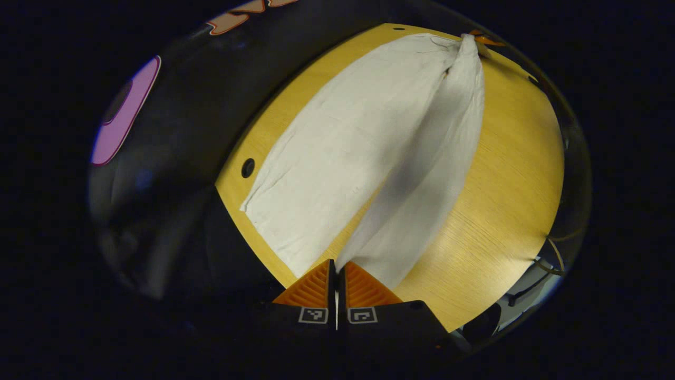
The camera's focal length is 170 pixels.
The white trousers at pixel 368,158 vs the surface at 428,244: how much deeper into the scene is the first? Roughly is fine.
about 2 inches
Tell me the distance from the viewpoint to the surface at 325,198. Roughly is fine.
about 9 inches
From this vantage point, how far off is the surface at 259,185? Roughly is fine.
about 12 inches
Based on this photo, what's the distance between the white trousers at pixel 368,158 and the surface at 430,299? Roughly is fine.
about 9 inches
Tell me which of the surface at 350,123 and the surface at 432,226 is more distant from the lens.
the surface at 350,123
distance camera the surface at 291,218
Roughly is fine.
about 10 inches
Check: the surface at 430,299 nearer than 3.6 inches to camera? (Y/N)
N
